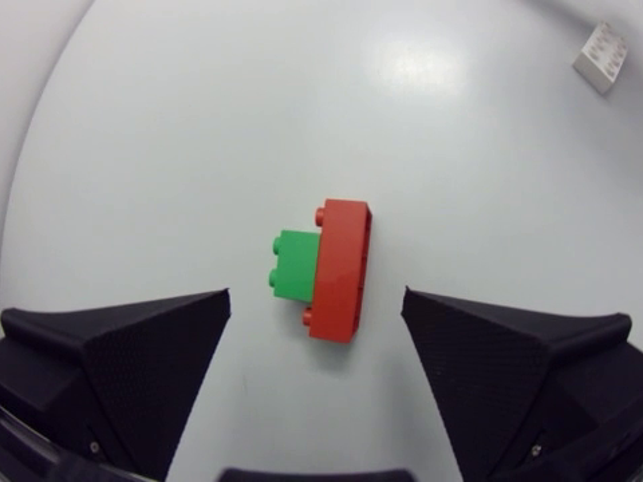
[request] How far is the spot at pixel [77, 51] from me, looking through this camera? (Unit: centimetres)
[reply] 28.5 cm.
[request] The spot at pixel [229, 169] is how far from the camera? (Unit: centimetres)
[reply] 18.6 cm.
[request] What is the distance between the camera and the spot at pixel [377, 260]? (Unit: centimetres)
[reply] 15.9 cm.
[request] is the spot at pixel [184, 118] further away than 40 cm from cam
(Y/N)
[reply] N.
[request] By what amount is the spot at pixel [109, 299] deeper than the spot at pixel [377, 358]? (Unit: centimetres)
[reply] 5.3 cm.
